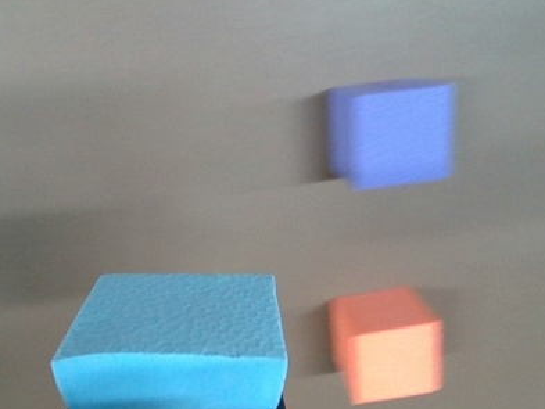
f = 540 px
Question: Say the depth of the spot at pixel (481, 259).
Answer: 448 mm

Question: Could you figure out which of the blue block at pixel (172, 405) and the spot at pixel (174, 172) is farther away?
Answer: The spot at pixel (174, 172)

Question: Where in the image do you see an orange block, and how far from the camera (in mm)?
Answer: (387, 344), 395 mm

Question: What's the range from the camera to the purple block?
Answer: 343 mm

